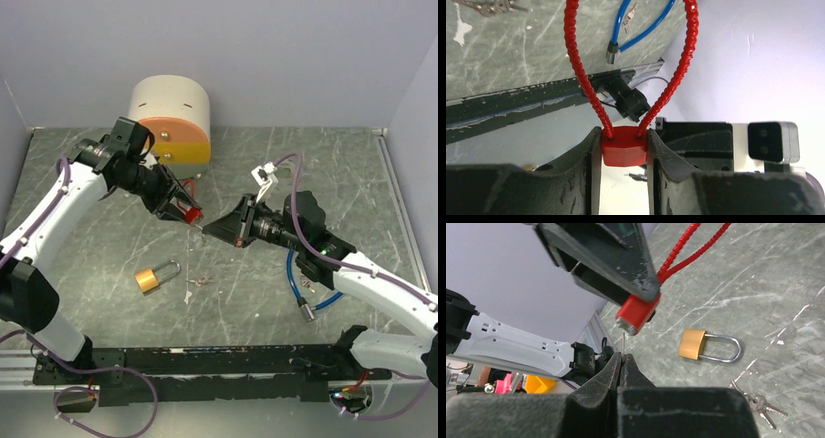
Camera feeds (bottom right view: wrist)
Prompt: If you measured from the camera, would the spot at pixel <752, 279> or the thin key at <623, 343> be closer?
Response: the spot at pixel <752, 279>

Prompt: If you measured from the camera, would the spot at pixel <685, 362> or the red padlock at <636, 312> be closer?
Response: the red padlock at <636, 312>

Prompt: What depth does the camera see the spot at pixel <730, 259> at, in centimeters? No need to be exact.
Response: 42 centimeters

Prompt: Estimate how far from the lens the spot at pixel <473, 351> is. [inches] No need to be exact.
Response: 14 inches

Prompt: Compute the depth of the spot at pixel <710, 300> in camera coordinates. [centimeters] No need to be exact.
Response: 42 centimeters

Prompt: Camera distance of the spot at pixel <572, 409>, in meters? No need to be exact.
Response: 0.04 meters

